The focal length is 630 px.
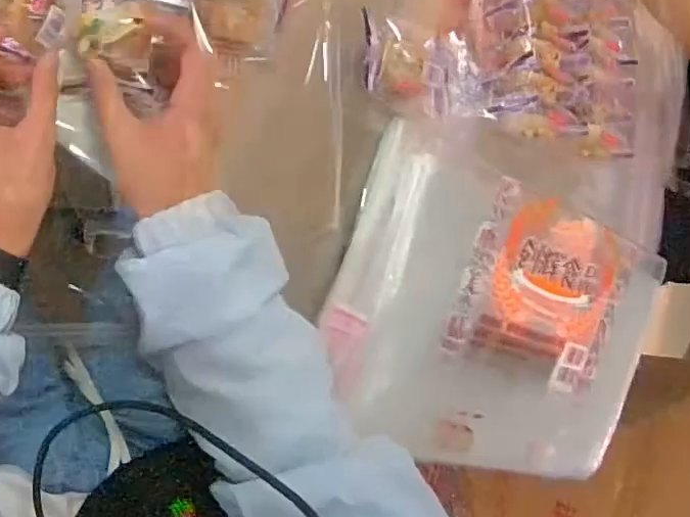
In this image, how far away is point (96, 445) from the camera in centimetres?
46.2

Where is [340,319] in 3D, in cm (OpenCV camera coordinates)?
(-0.2, 4.7, 50.2)

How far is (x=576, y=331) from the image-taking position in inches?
25.17

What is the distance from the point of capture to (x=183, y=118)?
38.9 cm

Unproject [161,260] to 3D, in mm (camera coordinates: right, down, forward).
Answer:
(-114, 1, 381)

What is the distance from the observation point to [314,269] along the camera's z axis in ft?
1.71

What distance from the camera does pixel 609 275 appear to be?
25.66 inches

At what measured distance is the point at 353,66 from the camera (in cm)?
51.9

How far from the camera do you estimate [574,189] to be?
644 mm

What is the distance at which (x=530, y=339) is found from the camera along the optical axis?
1.991ft

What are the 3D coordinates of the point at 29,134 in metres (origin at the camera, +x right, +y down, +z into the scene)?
(-0.188, -0.073, 0.337)

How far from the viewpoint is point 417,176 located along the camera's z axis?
1.723 ft

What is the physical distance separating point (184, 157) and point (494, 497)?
830 millimetres
